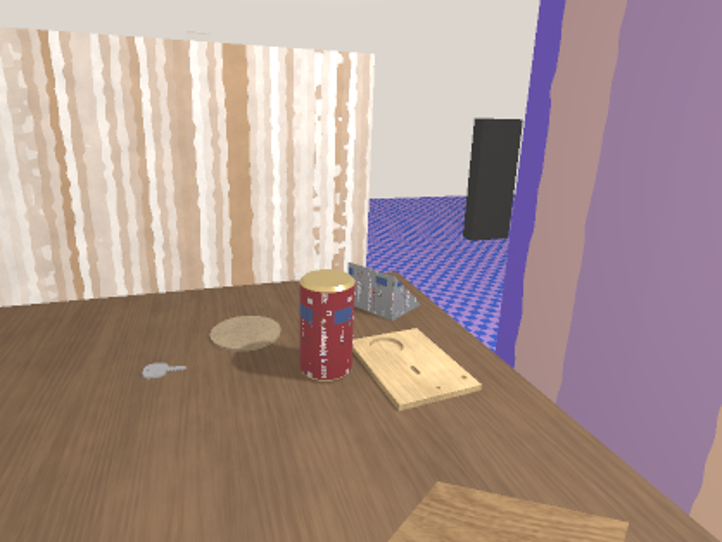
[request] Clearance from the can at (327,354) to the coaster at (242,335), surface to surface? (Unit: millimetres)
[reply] 63mm
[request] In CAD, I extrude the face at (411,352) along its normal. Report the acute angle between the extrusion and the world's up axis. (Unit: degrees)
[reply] 2 degrees
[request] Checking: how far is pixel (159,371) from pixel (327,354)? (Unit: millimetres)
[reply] 206mm
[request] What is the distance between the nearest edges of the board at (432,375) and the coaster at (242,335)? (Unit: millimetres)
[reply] 100mm
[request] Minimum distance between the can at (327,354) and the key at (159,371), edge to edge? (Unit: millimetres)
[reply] 140mm
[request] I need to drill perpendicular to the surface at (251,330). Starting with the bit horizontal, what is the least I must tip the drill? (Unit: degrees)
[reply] 90 degrees
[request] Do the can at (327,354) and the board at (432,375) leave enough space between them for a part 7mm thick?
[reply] yes
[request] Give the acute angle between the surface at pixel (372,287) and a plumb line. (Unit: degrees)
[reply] 0 degrees
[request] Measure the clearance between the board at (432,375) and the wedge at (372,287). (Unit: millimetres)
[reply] 47mm
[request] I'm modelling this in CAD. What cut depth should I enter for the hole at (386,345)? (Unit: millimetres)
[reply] 6mm
